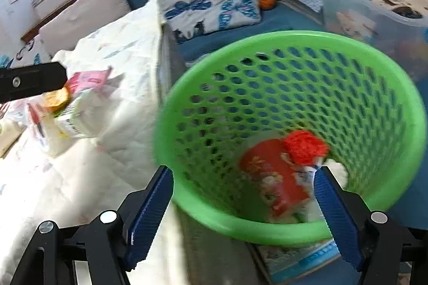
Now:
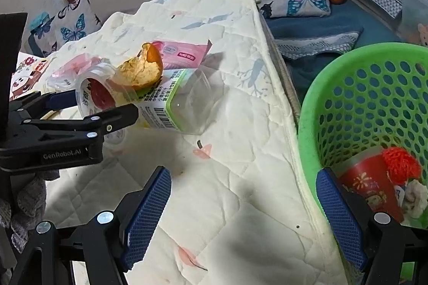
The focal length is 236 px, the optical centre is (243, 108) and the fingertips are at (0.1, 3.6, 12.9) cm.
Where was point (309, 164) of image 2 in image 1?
[161, 148]
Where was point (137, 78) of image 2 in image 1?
[57, 101]
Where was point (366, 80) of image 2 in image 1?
[240, 73]
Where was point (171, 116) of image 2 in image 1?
[77, 125]
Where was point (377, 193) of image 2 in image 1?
[271, 174]
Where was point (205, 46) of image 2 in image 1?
[108, 70]
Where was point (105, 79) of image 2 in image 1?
[35, 104]
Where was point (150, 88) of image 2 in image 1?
[64, 107]
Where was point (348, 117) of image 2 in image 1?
[232, 109]
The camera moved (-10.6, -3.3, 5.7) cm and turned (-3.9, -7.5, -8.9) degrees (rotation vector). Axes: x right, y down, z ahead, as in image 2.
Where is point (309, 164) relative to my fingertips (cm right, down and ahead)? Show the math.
Match in image 1: (161, 148)
Lens distortion: too large to triangulate
Depth ≈ 16.6 cm
Right of the camera ≈ 4.9 cm
Down from the camera ≈ 4.2 cm
From the fingertips = (right, down, depth) − fingertips = (4.9, 4.2, 16.6) − (0.1, 3.6, 12.9) = (4.8, 0.6, 3.7) cm
Would the fingertips close on that exact spot? no
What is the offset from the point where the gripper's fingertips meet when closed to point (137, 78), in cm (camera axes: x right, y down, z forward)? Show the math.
Match in image 1: (57, 101)
Lens distortion: too large to triangulate
Depth ≈ 20.2 cm
Right of the camera ≈ -9.8 cm
Down from the camera ≈ -2.7 cm
From the fingertips = (right, down, depth) − fingertips = (-9.8, -2.7, 20.2) − (0.1, 3.6, 12.9) = (-9.9, -6.3, 7.3) cm
Would the fingertips close on that exact spot? no
